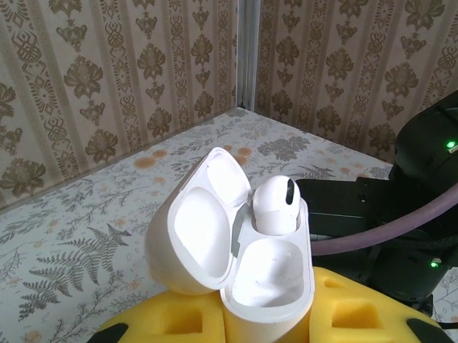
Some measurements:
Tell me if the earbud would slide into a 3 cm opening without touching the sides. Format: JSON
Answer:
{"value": true}
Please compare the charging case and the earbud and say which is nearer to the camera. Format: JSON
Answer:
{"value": "charging case"}
